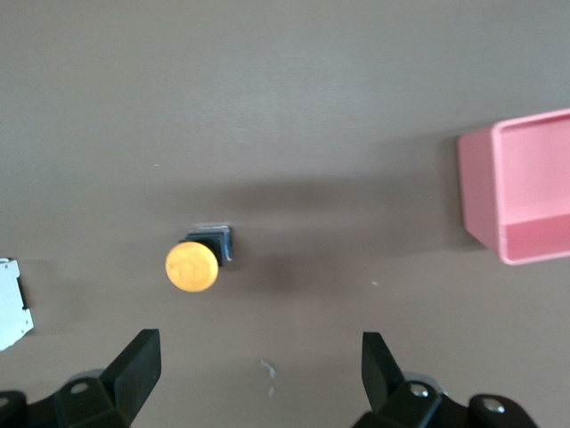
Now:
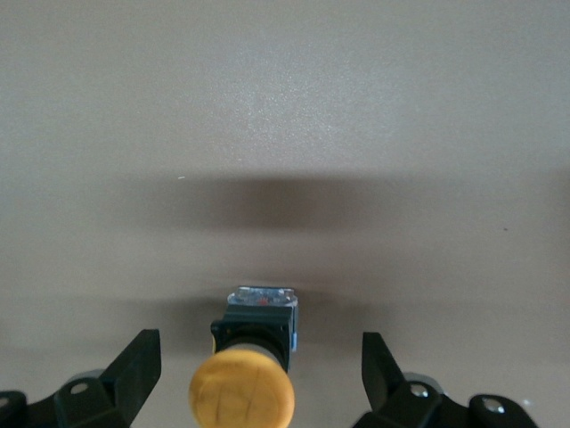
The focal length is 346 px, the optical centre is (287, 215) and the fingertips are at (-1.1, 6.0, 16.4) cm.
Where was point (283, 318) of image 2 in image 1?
[218, 236]
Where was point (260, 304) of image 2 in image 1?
[206, 232]
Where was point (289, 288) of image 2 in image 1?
[225, 225]
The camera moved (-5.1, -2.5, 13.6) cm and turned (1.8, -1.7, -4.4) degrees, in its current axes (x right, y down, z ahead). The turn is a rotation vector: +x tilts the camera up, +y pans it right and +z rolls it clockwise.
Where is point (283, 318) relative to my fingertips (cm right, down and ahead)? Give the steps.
Match in image 1: (218, 236)
Lens distortion: small
Without the rotation = (218, 236) rotated by (-1.8, 1.7, 4.4) degrees = (227, 242)
Parallax in y = 242 − 318 = -76 px
Pixels from centre = 242 − 215 = 27 px
Depth = (focal length × move down − pixels from centre × move ahead) ÷ parallax = (346 × (-2.5) − 27 × 13.6) ÷ (-76) = (-865 − 367.2) ÷ (-76) = -1232.2 ÷ (-76) = 16.2 cm
Right of the camera = (x − centre x) × depth ÷ focal length = (283 − 287) × 16.2 ÷ 346 = -0.2 cm
Down from the camera = (y − centre y) × depth ÷ focal length = (318 − 215) × 16.2 ÷ 346 = 4.8 cm
Offset = (right, down, depth) − fingertips = (-0.2, 4.8, 16.2) − (-1.1, 6.0, 16.4) = (0.9, -1.2, -0.2) cm
Between the fingers? maybe
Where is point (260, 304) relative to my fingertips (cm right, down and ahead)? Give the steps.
Match in image 1: (206, 232)
Lens distortion: small
Without the rotation = (206, 232) rotated by (-1.8, 1.7, 4.4) degrees = (215, 237)
Parallax in y = 237 − 304 = -67 px
Pixels from centre = 237 − 215 = 22 px
Depth = (focal length × move down − pixels from centre × move ahead) ÷ parallax = (346 × (-2.5) − 22 × 13.6) ÷ (-67) = (-865 − 299.2) ÷ (-67) = -1164.2 ÷ (-67) = 17.4 cm
Right of the camera = (x − centre x) × depth ÷ focal length = (260 − 287) × 17.4 ÷ 346 = -1.4 cm
Down from the camera = (y − centre y) × depth ÷ focal length = (304 − 215) × 17.4 ÷ 346 = 4.5 cm
Offset = (right, down, depth) − fingertips = (-1.4, 4.5, 17.4) − (-1.1, 6.0, 16.4) = (-0.3, -1.5, 1.0) cm
Between the fingers? maybe
